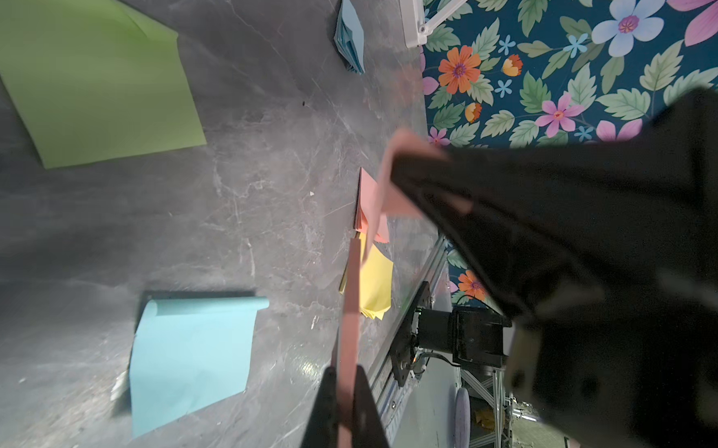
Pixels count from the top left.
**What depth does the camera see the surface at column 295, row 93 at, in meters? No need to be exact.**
0.24m

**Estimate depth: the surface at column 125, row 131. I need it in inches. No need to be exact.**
5in

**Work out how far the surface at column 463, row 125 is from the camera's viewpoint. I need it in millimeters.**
665mm

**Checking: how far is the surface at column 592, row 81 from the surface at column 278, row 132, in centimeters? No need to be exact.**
64cm

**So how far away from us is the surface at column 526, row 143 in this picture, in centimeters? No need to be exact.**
62cm

